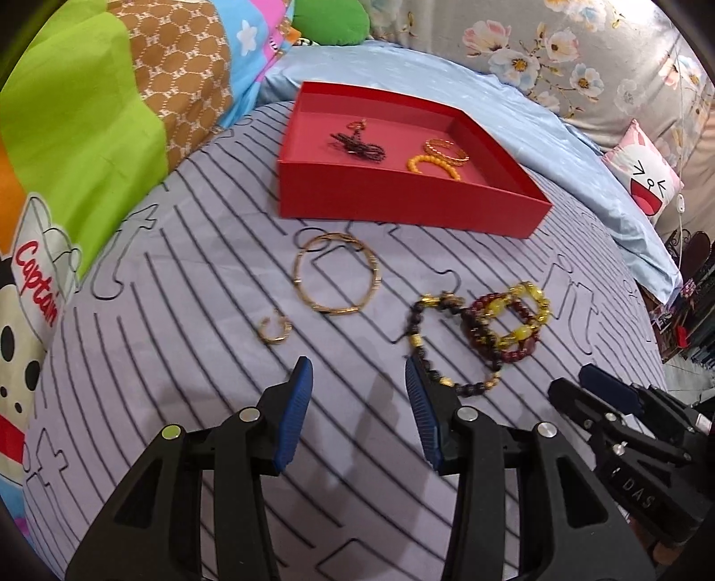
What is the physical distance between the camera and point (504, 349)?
0.542 ft

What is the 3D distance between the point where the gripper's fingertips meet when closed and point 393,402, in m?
0.03

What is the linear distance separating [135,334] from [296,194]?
0.464ft

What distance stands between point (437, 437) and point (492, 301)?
136mm

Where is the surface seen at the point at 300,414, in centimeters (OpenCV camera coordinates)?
(-2.1, 4.6, 9.4)

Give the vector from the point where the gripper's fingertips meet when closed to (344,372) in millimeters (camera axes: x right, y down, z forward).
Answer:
(-6, 9, 13)

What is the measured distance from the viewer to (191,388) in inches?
4.72

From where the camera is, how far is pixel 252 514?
41mm

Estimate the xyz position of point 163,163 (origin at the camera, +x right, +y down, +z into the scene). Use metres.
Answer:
(-0.191, -0.126, 0.201)

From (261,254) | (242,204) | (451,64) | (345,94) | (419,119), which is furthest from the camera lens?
(451,64)

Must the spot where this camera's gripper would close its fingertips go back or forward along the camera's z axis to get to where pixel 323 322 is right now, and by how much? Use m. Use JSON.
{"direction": "forward", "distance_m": 0.027}

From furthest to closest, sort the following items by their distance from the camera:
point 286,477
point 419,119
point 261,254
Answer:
point 419,119, point 261,254, point 286,477

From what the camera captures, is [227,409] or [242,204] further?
[242,204]

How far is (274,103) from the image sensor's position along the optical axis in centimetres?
33.4

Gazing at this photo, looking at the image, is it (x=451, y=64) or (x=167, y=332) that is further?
(x=451, y=64)

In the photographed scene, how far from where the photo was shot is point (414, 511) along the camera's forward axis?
105 millimetres

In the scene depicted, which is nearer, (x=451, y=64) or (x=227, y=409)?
(x=227, y=409)

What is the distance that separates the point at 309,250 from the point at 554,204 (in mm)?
373

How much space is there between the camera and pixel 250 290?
15.9 centimetres

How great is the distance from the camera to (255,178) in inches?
8.57

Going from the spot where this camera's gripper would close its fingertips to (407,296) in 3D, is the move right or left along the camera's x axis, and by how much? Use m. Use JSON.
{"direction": "right", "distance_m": 0.033}

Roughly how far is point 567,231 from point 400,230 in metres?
0.26

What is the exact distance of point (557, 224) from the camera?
288mm

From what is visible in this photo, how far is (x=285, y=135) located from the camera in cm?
17.9

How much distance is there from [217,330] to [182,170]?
0.594ft

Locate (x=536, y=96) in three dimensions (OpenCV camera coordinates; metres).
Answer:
(0.785, -0.849, 0.778)

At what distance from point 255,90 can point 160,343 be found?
16.00 inches
